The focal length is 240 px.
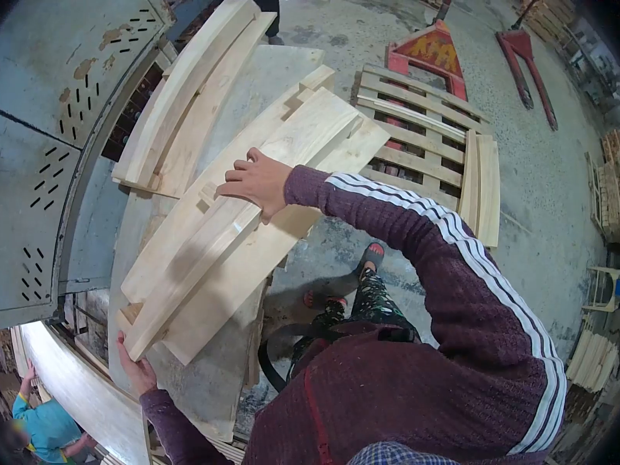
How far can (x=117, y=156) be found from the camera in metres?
0.535

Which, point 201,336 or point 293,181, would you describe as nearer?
point 293,181

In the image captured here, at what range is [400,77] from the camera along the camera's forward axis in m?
1.345

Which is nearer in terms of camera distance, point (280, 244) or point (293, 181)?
point (293, 181)

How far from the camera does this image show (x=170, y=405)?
1.045 ft

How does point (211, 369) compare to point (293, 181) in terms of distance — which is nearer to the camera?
point (293, 181)

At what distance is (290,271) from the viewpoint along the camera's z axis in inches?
52.46

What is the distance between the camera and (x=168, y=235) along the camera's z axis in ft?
1.730

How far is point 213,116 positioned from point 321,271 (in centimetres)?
99.8

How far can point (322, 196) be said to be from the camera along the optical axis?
334mm

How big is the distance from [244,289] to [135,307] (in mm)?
320

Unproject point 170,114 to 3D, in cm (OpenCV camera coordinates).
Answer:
(-33.3, -28.7, 45.5)

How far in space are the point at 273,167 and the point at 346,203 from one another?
143mm

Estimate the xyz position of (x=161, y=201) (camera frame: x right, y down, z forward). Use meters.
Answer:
(-0.399, -0.086, 0.553)

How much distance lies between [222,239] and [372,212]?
9.93 inches

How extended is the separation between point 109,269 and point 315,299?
103.3 centimetres

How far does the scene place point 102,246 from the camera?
62.1cm

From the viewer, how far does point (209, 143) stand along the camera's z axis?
575 millimetres

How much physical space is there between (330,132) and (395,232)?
0.238 meters

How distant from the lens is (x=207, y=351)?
1.704 ft

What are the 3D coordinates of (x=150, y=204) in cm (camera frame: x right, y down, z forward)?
(-44.7, -8.0, 55.8)
